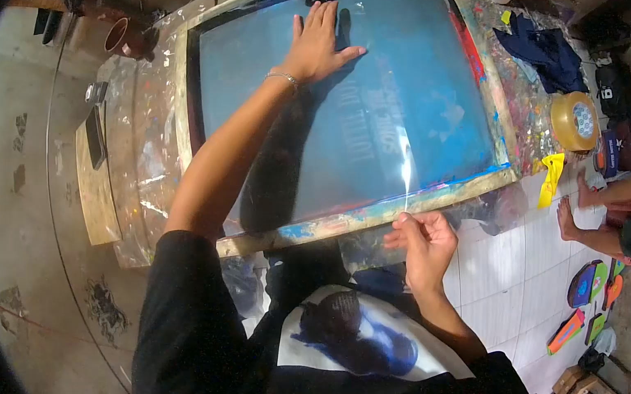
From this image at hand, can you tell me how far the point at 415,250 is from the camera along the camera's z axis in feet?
0.980

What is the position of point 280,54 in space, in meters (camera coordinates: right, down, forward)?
(-0.065, -0.238, 0.375)

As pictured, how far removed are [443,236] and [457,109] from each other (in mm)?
208

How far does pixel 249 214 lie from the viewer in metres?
0.407

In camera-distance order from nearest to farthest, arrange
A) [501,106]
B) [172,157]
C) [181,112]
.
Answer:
[501,106], [181,112], [172,157]

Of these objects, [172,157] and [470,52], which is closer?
[470,52]

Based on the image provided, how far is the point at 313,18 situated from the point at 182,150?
0.305m

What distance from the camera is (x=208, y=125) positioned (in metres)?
0.410

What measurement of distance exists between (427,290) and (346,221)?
0.148 m

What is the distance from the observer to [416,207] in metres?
0.334

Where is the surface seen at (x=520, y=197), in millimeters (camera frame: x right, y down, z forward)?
(779, 14, 732)

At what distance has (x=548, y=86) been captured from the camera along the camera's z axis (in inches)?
11.94

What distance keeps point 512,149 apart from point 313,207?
0.336 meters

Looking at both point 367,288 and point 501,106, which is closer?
point 501,106

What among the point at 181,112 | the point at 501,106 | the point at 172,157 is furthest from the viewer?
the point at 172,157

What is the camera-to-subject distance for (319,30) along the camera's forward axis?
0.319 metres

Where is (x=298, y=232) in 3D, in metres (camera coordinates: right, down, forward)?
(-0.025, 0.052, 0.363)

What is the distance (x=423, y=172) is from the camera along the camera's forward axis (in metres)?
0.363

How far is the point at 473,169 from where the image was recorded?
1.156ft

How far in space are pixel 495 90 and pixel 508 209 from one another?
72.9 centimetres

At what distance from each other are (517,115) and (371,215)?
33.0cm

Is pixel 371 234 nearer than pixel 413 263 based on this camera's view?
No

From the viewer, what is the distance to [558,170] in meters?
0.326
